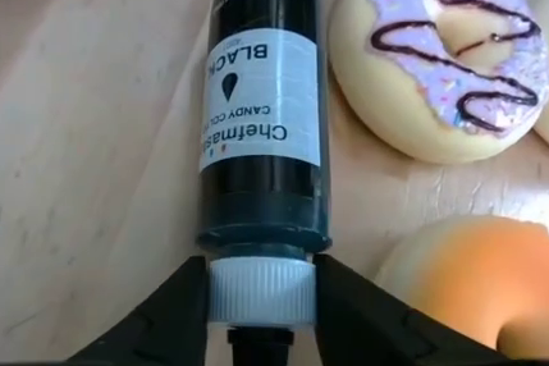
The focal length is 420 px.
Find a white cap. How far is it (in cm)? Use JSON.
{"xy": [262, 287], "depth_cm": 9.3}
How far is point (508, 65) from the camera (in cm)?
13.6
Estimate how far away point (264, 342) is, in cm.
9.3
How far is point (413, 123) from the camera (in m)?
0.127
